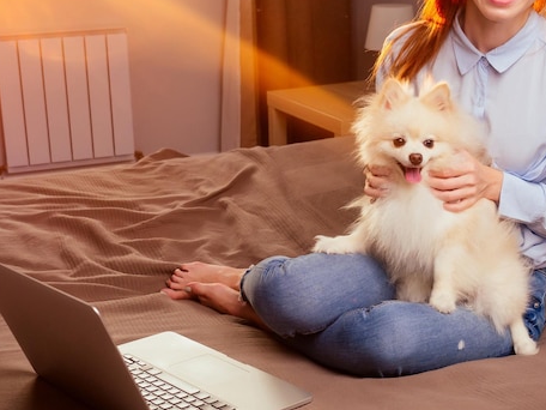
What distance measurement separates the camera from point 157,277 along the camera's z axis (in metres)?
2.02

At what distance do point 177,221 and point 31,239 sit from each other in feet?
1.21

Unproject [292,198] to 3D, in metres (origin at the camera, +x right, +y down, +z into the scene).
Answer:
(0.05, -0.02, 2.41)

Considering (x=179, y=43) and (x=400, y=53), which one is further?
(x=179, y=43)

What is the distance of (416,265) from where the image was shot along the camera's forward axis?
1.68 metres

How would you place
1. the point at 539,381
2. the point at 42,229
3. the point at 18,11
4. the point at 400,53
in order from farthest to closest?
the point at 18,11 → the point at 42,229 → the point at 400,53 → the point at 539,381

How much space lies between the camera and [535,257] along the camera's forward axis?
5.86 feet

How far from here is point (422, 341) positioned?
151 centimetres

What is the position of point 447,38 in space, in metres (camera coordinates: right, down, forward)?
(0.37, -0.35, 1.91)

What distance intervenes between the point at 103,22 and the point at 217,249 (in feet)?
7.75

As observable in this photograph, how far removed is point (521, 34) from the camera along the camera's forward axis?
180 centimetres

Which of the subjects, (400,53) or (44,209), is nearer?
(400,53)

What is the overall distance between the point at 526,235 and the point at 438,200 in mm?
244

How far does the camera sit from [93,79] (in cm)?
418

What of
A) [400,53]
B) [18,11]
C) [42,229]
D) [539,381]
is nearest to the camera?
[539,381]

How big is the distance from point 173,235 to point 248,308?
53 cm

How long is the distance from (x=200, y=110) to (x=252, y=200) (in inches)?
86.0

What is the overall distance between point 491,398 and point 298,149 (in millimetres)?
1453

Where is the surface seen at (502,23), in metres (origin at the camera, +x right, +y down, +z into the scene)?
(0.46, -0.37, 1.82)

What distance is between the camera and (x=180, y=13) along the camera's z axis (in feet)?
14.3

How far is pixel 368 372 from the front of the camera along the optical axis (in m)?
1.52

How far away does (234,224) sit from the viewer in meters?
2.30
